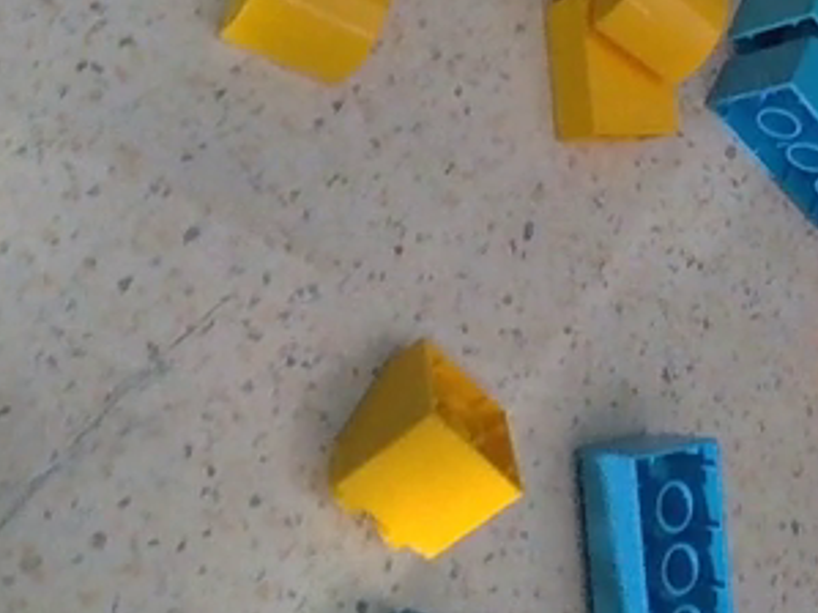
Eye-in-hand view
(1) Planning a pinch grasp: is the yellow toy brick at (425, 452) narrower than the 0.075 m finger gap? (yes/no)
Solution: yes
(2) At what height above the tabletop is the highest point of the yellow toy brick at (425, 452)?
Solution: about 0.03 m
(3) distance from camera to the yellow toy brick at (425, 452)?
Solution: about 0.23 m
